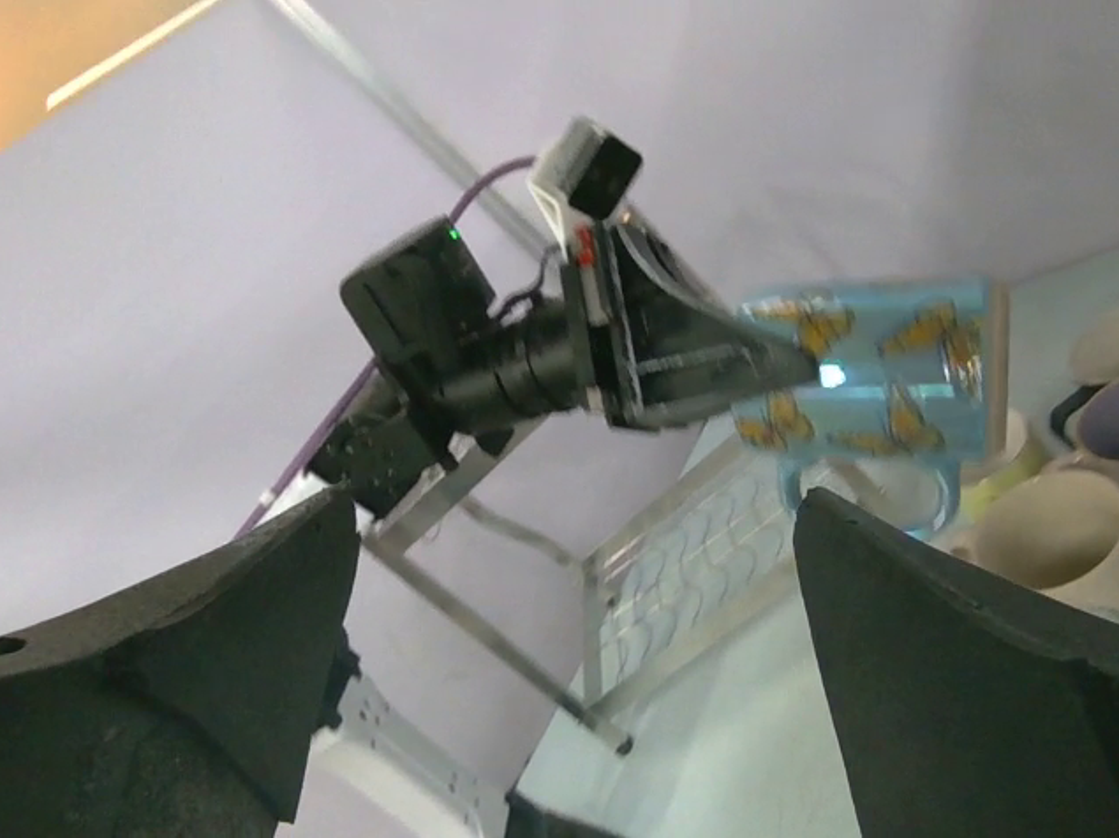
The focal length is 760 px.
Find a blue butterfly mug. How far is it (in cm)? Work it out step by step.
Pixel: (904, 340)
Edges: (750, 401), (1005, 408)
Span in pixels = sqrt((1005 - 750)**2 + (408 - 401)**2) = 255 px
Actual span ~ 10.4 cm
Depth = focal length * actual span / span in pixels = 760 * 10.4 / 255 = 31.0 cm
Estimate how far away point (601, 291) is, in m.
0.359
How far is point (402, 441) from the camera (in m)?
0.419
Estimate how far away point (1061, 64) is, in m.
0.700
